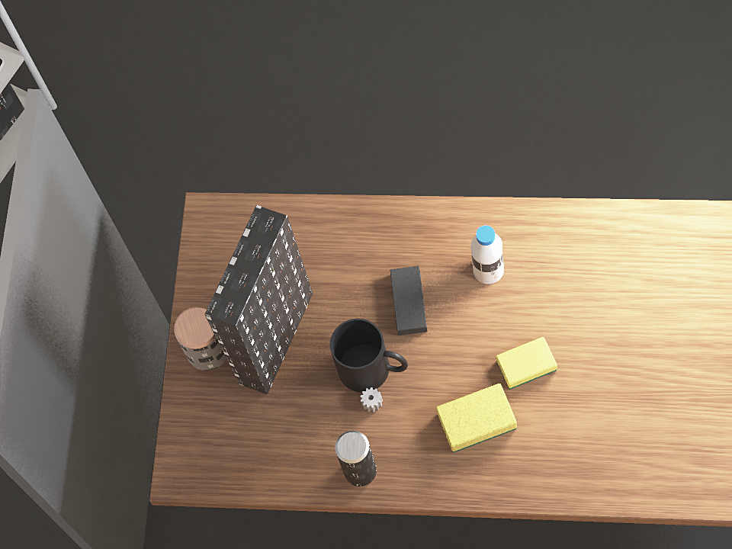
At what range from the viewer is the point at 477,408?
2744 mm

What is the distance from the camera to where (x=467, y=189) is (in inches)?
144.93

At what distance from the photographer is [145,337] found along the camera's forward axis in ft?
11.204

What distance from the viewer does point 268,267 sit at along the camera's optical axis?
2.602 meters

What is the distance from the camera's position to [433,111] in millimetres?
3765

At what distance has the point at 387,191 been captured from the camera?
3.698 m

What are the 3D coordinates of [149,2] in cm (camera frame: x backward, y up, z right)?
(-395.2, 62.9, -50.0)

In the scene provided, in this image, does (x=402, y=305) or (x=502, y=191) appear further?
(x=502, y=191)

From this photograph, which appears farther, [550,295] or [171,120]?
[171,120]

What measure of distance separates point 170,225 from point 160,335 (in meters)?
0.292

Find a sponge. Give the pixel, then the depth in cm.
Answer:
(526, 363), 277.5 cm

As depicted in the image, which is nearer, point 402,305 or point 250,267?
point 250,267

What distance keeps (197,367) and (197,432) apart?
110mm

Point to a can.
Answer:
[355,458]

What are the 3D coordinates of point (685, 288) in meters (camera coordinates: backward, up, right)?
(-2.827, -0.023, 0.528)

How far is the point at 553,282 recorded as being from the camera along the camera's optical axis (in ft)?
9.364

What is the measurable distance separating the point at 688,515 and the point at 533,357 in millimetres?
352

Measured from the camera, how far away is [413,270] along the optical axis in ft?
9.394

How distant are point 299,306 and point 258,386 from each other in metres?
0.150
